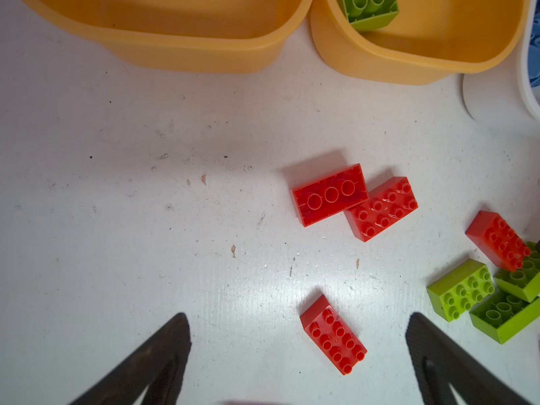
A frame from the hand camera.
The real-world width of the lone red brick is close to 3.2 cm.
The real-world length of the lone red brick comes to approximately 6.8 cm.
